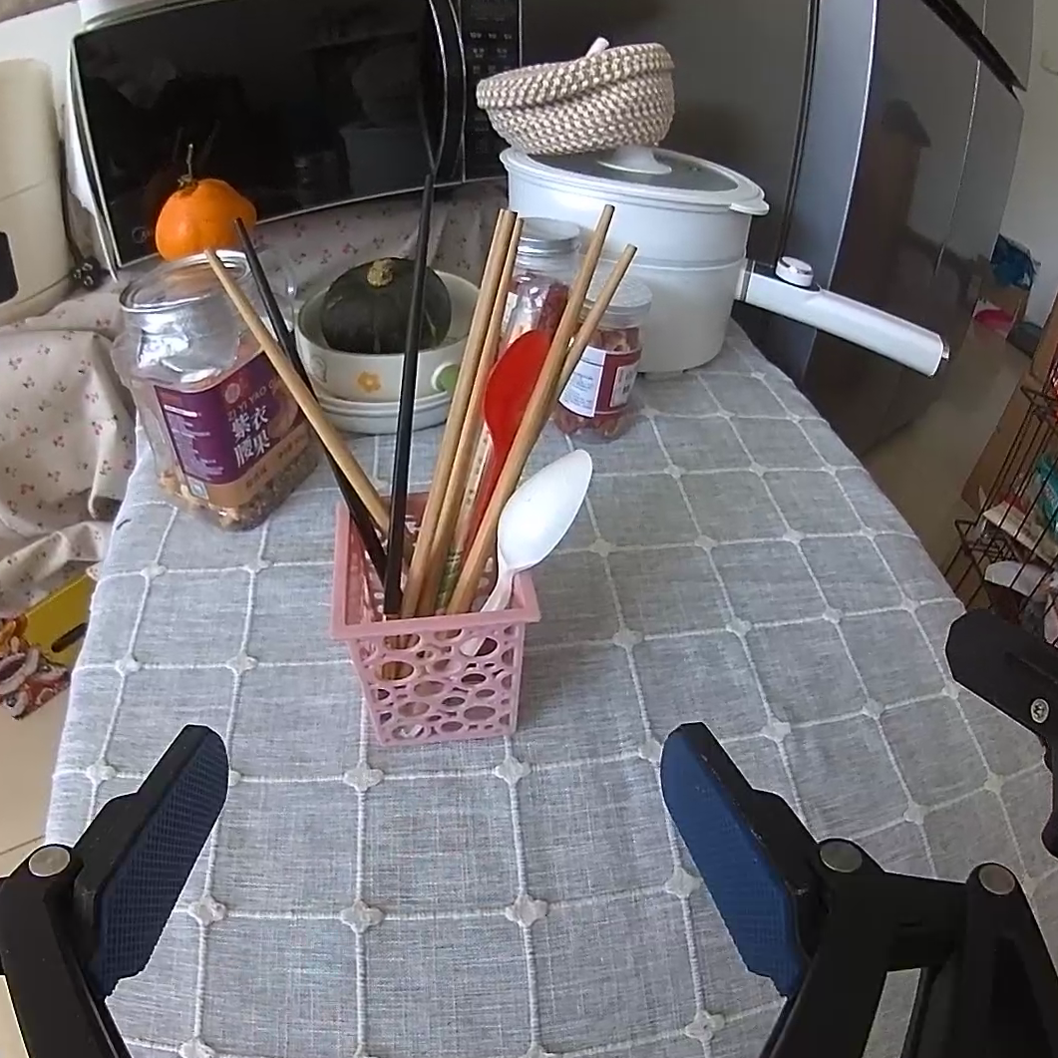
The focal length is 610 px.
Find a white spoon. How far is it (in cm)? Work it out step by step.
Location: (538, 517)
Edge pixels: (503, 509), (557, 546)
Size in the image = √((557 - 503)² + (546 - 509)²) = 65 px
Actual size ≈ 2.5 cm
Distance from the camera = focal length × actual size / size in the image = 610 × 2.5 / 65 = 23.5 cm
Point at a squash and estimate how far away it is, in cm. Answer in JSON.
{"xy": [382, 332], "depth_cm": 41.5}
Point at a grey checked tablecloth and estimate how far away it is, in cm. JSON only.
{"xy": [666, 611], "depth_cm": 34.9}
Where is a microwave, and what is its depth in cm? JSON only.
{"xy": [287, 103], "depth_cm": 44.1}
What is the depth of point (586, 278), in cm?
22.2
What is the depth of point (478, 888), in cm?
24.5
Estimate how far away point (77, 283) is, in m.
0.52
